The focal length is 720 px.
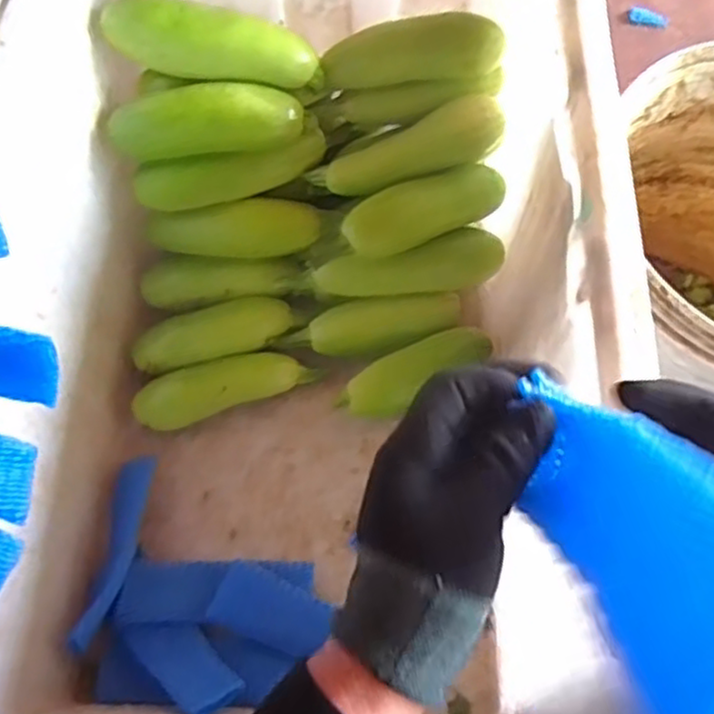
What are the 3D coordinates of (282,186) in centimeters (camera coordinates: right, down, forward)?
(-8.2, -18.6, 78.2)

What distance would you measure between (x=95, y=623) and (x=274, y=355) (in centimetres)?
30.9

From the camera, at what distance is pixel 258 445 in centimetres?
79.9

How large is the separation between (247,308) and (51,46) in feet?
1.048

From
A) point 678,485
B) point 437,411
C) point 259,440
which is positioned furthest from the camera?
point 259,440

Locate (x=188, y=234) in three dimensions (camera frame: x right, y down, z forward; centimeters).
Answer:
(-18.6, -13.5, 79.8)

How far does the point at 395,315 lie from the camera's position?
2.683 ft

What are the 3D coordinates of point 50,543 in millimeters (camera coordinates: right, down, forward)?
(-271, 165, 655)

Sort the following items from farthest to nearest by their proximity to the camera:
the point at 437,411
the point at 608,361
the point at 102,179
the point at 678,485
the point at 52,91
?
the point at 102,179
the point at 52,91
the point at 608,361
the point at 437,411
the point at 678,485

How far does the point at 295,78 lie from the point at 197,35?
3.85 inches

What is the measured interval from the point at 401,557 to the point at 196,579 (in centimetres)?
50.7

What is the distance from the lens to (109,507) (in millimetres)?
761

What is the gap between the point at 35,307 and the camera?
0.617 m

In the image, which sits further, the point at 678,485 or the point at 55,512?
the point at 55,512

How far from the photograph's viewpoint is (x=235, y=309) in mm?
812

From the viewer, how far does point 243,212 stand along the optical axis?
79.5 cm

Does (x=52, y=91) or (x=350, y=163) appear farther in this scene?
(x=350, y=163)

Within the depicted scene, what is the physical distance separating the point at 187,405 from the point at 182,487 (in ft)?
0.293

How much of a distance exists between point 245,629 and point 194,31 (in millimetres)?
560

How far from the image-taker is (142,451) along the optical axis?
0.789 metres

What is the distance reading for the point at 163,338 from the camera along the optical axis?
2.608ft

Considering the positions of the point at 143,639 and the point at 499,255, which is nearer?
the point at 143,639

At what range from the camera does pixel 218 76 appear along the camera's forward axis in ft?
2.204
